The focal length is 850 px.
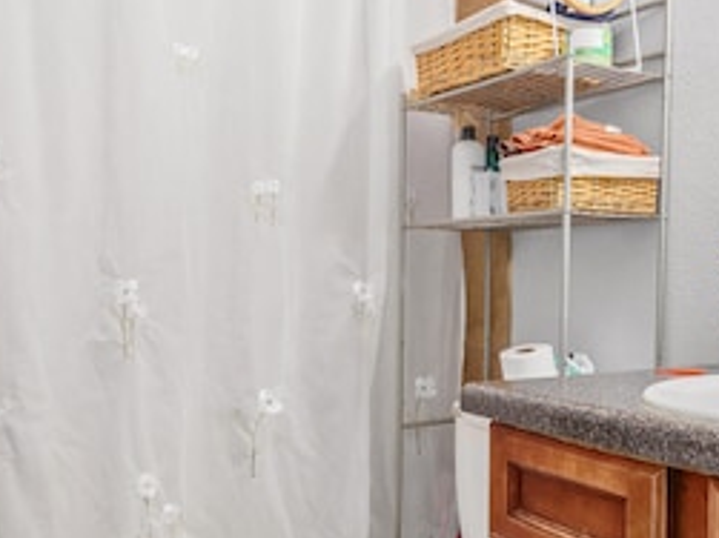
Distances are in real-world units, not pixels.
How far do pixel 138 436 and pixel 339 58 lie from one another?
936 mm

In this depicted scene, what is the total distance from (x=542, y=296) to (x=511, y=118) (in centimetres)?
45

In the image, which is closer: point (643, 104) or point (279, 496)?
point (643, 104)

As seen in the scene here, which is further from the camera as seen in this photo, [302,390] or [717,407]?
[302,390]

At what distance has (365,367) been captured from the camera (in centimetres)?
199

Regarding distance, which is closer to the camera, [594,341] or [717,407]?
[717,407]

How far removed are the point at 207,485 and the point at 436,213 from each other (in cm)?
84

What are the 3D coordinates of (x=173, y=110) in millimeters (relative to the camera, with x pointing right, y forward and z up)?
(-373, 1886, 332)

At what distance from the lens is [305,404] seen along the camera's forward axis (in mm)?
1954

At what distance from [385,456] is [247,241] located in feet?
1.98

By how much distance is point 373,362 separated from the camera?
78.5 inches

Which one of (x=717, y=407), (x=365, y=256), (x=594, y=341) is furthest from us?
(x=365, y=256)

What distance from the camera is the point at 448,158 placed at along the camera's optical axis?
2173 mm

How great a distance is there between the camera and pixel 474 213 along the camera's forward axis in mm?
1826

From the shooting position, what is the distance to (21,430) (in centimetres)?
176

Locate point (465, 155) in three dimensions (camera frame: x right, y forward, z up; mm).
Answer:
(242, 1857, 248)

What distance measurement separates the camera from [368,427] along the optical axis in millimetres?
1992

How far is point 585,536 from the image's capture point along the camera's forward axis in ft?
2.90

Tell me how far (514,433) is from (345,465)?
3.35 feet

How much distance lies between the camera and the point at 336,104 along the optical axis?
1994 millimetres

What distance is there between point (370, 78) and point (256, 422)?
0.83 metres

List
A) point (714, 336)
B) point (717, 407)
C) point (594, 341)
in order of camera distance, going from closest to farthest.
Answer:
point (717, 407), point (714, 336), point (594, 341)

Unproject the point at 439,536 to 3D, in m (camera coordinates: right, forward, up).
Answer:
(0.21, 2.12, -0.68)
